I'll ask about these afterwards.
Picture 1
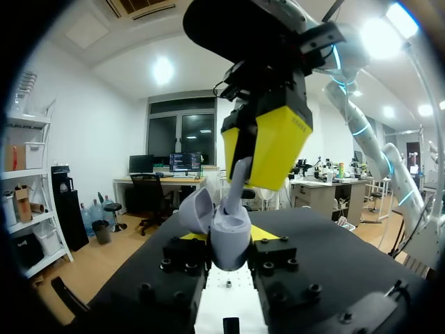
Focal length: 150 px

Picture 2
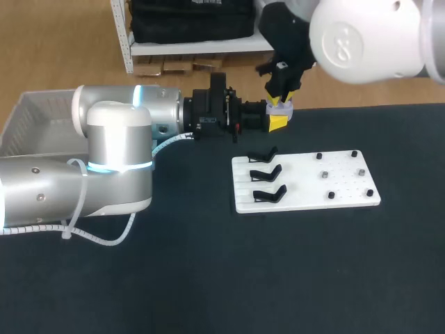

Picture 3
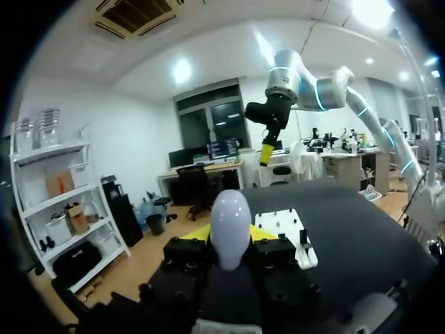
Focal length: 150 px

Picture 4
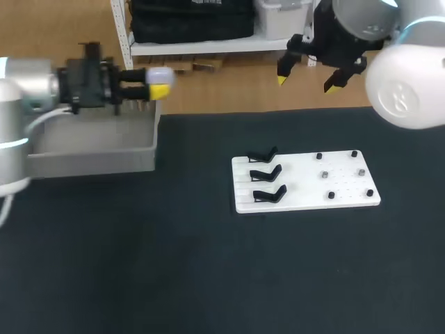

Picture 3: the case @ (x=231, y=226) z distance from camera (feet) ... 0.3
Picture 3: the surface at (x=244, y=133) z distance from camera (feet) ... 10.2
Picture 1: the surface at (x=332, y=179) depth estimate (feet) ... 4.8
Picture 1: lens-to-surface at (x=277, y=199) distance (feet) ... 4.2
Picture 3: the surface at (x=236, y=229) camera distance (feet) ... 0.3
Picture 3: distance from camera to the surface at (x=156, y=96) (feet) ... 8.7
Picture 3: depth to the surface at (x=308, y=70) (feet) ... 7.2
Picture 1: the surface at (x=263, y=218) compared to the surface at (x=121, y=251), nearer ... surface at (x=263, y=218)
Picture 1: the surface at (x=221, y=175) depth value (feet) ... 8.1
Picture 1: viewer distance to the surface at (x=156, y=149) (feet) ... 9.7
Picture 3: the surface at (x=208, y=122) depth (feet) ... 10.6
